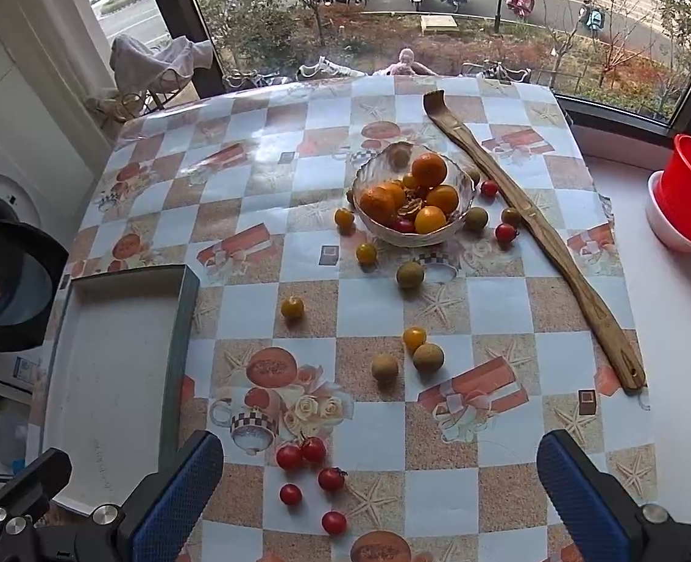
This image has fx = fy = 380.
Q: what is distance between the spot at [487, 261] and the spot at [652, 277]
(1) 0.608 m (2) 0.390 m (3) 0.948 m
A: 3
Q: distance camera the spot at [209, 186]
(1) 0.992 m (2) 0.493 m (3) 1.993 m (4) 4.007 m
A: 2
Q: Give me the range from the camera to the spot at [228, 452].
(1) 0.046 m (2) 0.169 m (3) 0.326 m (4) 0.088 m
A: 3
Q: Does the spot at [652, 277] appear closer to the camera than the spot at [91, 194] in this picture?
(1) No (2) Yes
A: 2
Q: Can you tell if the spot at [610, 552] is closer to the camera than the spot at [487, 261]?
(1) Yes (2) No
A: 1
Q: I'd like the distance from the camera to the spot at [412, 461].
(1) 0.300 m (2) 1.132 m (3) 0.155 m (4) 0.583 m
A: 1
